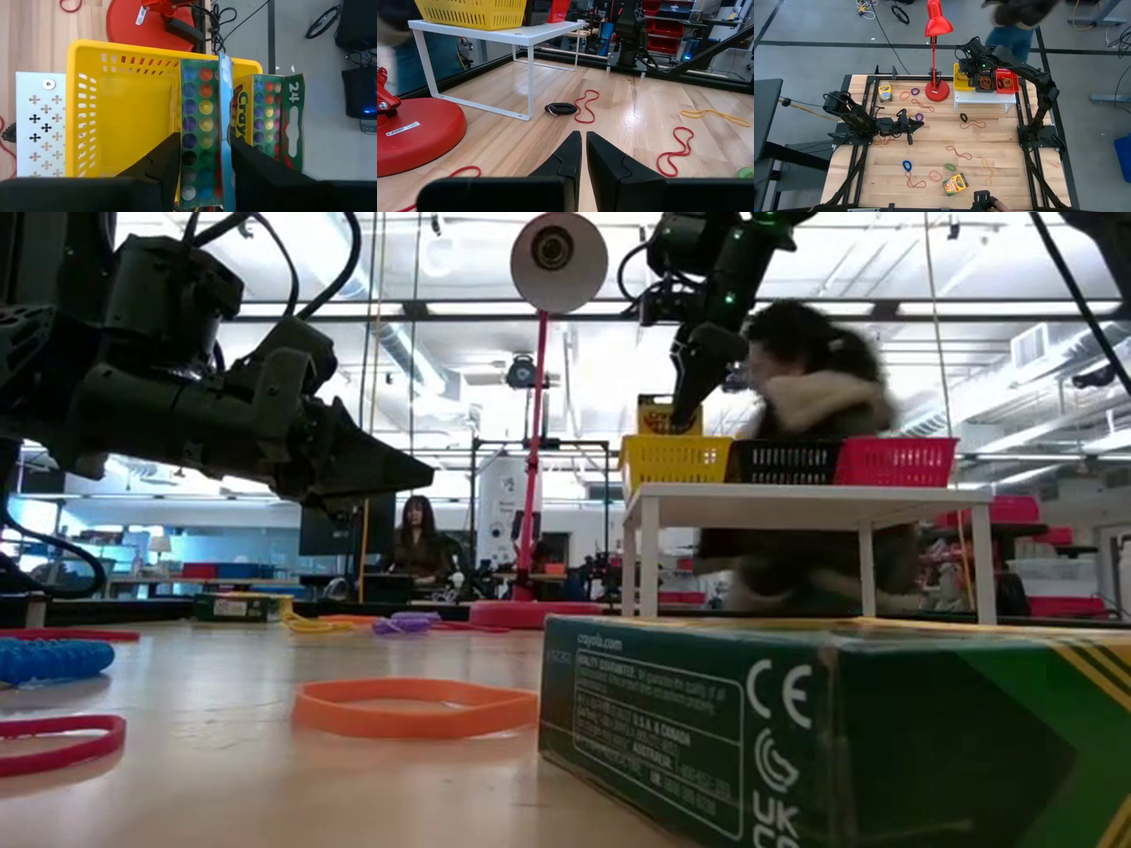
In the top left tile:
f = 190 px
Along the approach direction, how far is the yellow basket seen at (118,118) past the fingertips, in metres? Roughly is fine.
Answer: 0.07 metres
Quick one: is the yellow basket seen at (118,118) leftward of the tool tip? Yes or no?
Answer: yes
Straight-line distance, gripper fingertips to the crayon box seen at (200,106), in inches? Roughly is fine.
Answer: 1 inch
